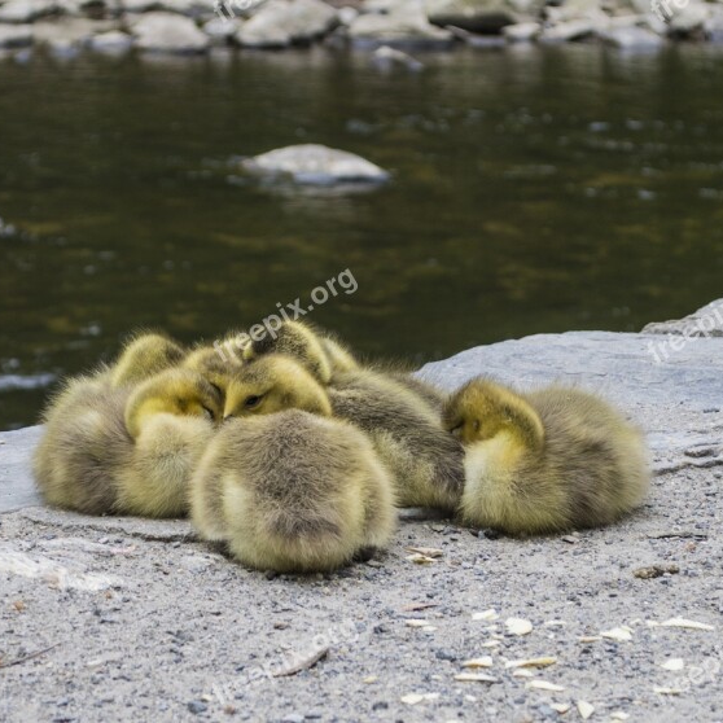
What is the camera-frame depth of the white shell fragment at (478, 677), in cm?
397.5
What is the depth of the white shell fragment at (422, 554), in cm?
496.1
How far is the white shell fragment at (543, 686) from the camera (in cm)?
391.6
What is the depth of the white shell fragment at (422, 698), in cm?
384.8
